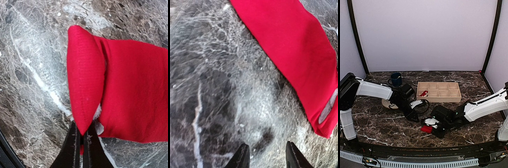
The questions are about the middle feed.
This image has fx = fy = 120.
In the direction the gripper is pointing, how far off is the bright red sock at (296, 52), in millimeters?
About 53 millimeters along the axis.

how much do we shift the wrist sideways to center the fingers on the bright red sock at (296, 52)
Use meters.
0.028 meters right to line up with the bright red sock at (296, 52).

